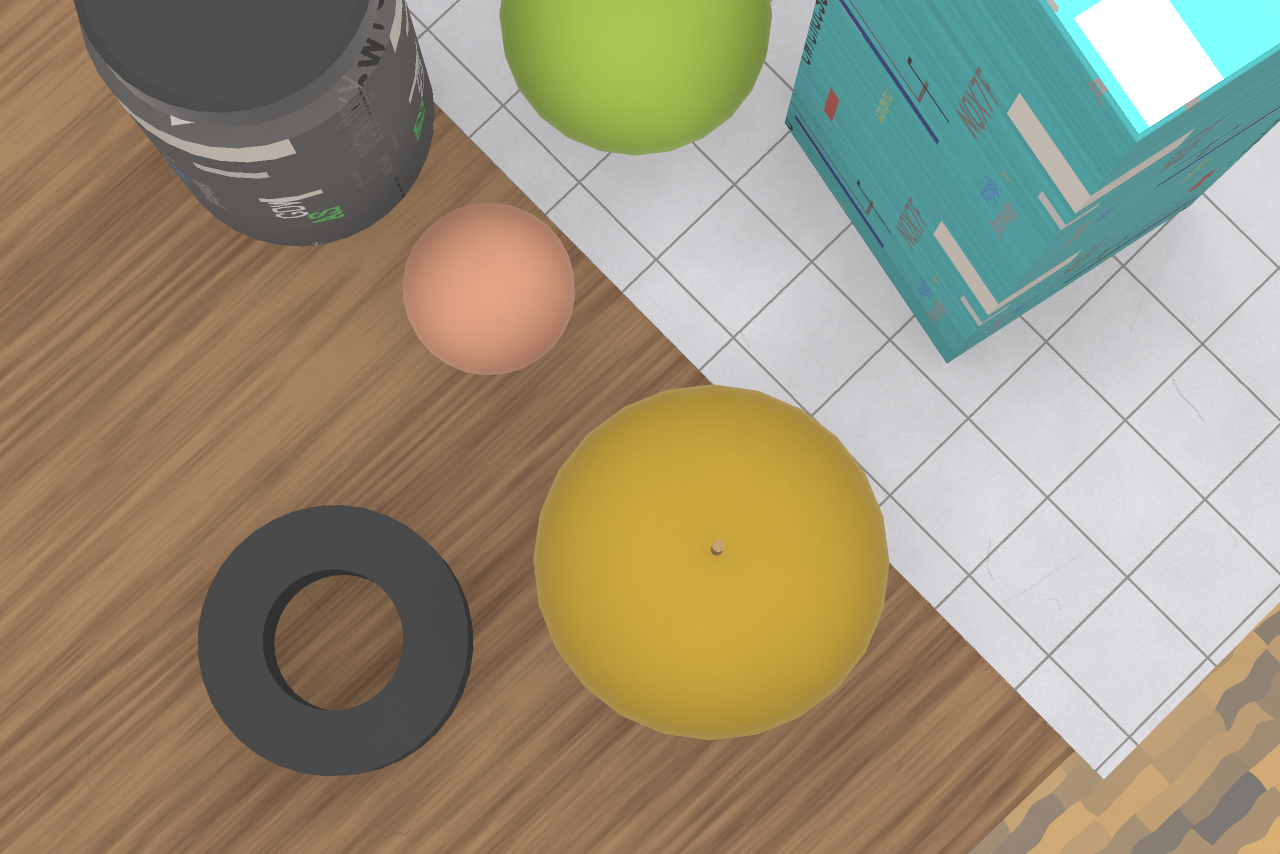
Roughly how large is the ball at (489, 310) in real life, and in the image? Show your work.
Physical size ≈ 3.9 cm
Edges: (489, 203), (489, 374)
Size in the image = 374 - 203 = 171 px
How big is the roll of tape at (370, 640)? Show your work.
Physical size ≈ 6.2 cm
Edges: (198, 640), (472, 640)
Size in the image = 472 - 198 = 274 px
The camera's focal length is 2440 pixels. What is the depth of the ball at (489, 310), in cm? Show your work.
Depth = focal length × physical size / size in the image = 2440 × 3.9 / 171 = 55.6 cm
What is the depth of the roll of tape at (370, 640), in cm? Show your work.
Depth = focal length × physical size / size in the image = 2440 × 6.2 / 274 = 55.2 cm
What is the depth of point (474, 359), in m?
0.56
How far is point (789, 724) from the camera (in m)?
0.57
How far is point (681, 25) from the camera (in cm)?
53.6
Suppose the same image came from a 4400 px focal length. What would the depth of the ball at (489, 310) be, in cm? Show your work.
Depth = focal length × physical size / size in the image = 4400 × 3.9 / 171 = 100.4 cm
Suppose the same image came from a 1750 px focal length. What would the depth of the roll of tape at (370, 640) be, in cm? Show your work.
Depth = focal length × physical size / size in the image = 1750 × 6.2 / 274 = 39.6 cm
